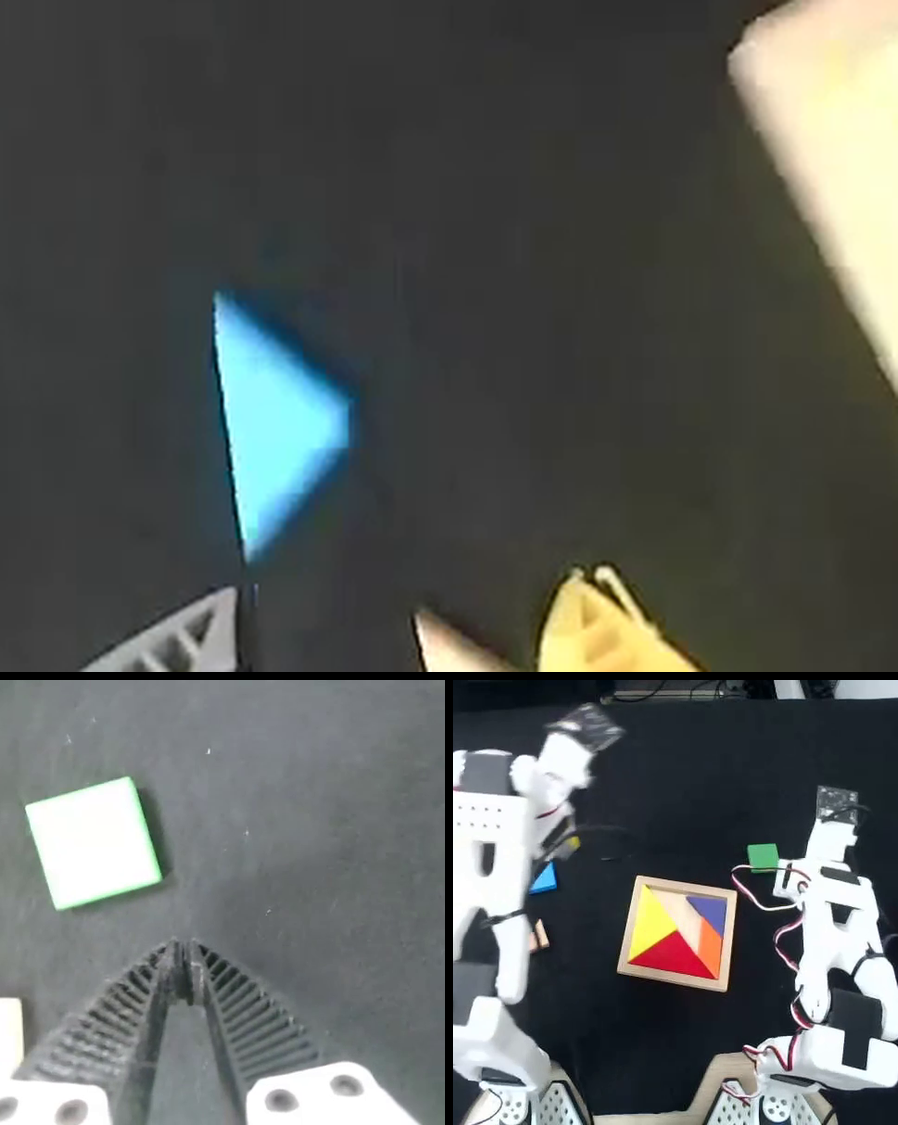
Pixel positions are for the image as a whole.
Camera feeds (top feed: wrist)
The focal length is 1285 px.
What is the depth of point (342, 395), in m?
0.246
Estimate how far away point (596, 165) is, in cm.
23.0
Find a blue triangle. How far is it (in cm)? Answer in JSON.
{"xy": [281, 429], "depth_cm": 24.1}
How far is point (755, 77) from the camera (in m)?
0.222
